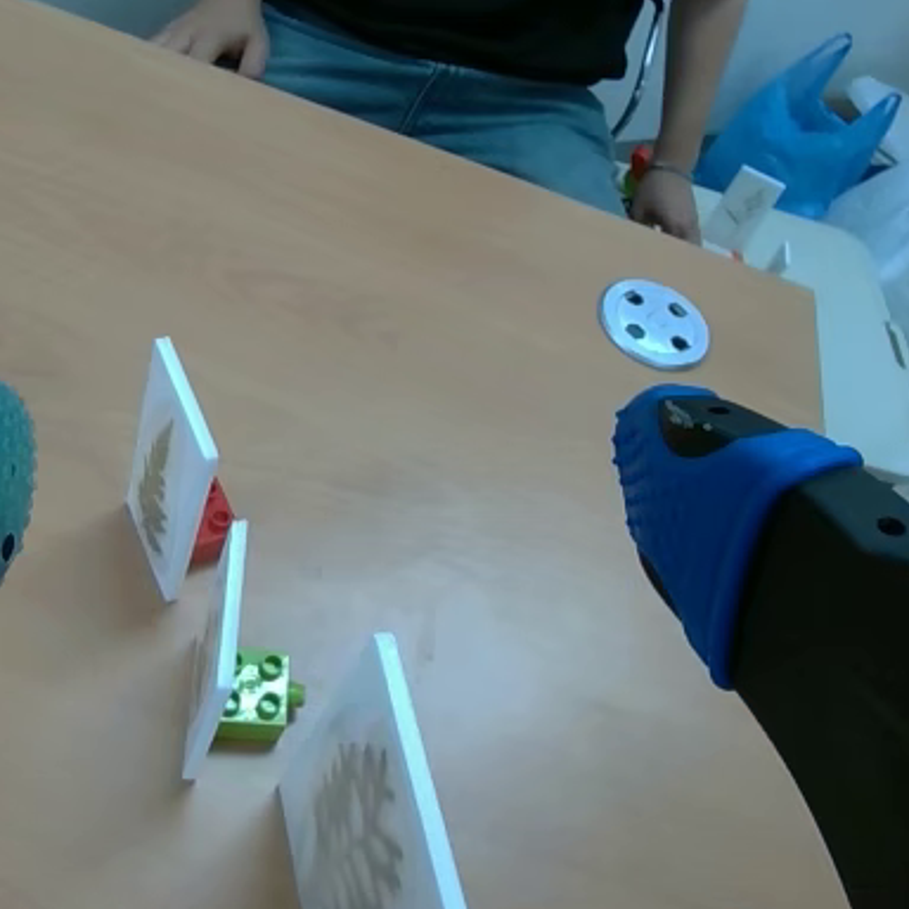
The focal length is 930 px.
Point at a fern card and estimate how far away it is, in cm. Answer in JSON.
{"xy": [173, 465], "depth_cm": 36.4}
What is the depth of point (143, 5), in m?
1.182
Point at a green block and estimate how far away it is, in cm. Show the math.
Location: (263, 701)
Endpoints: (252, 742), (276, 652)
Size in the image = √((276 − 252)² + (742 − 652)²) = 93 px
True size ≈ 3.7 cm
Depth = focal length × true size ÷ size in the image = 930 × 3.7 ÷ 93 = 37.0 cm
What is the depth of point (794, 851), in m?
0.418
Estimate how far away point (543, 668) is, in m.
0.442
